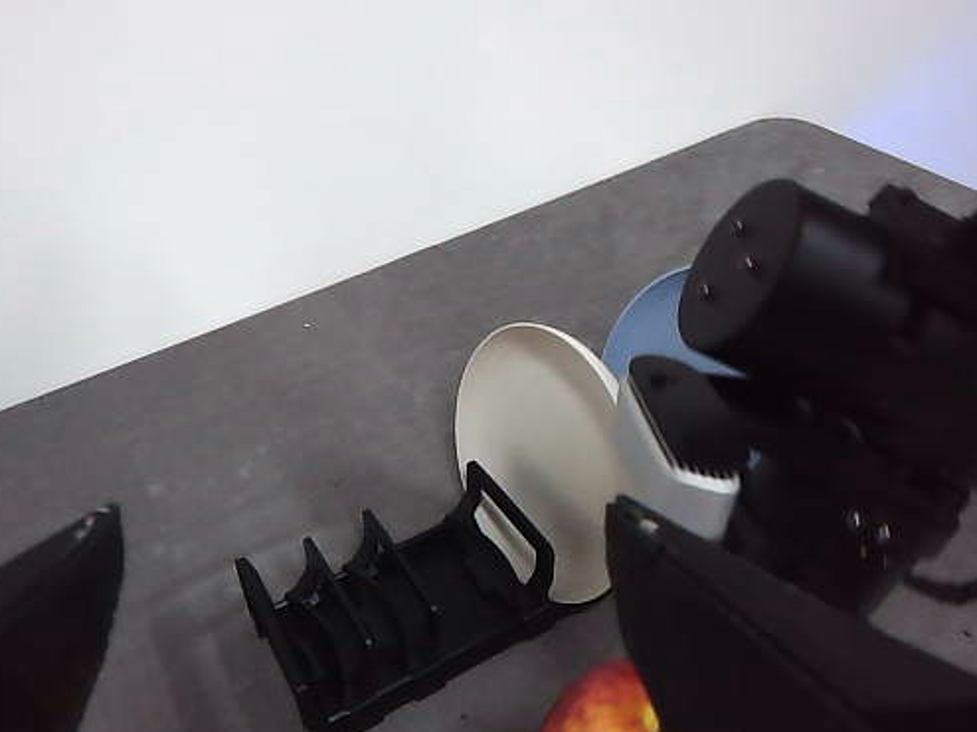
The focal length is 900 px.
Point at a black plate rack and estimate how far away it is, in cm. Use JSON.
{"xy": [370, 636], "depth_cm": 63.9}
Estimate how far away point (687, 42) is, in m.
1.087
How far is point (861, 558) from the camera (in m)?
0.293
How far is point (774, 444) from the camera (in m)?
0.304
